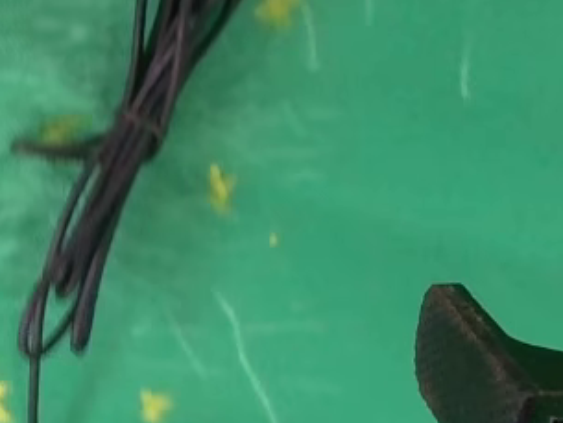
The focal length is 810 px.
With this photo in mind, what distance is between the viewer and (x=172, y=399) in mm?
297

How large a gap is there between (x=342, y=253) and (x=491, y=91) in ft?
0.257

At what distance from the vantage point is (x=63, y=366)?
275mm

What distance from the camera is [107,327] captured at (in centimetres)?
27.8

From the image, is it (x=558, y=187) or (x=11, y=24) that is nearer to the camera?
(x=11, y=24)

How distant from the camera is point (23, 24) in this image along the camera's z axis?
0.242 m

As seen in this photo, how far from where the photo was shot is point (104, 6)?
0.824ft

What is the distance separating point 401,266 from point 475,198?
0.037 metres

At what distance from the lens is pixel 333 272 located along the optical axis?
1.013ft

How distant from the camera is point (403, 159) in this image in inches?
12.09

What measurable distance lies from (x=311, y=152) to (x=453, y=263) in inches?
3.02

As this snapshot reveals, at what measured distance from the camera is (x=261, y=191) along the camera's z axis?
0.946 ft

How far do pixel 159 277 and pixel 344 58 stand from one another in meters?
0.098

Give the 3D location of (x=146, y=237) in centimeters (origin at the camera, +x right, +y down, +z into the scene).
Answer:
(-4.7, 0.9, 27.6)

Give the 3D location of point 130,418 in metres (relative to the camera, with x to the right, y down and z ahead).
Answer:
(-0.056, 0.077, 0.292)

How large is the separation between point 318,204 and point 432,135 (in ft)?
0.159

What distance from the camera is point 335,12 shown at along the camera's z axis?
282mm

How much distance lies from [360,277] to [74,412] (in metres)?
0.118

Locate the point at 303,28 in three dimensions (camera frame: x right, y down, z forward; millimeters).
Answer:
(6, -60, 279)
